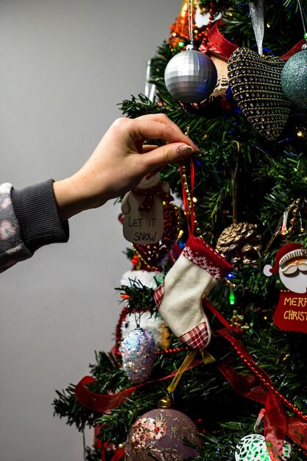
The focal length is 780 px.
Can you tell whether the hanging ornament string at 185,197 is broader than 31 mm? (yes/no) No
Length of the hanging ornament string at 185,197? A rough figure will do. Approximately 108 mm
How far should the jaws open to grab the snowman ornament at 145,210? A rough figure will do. Approximately 61 mm
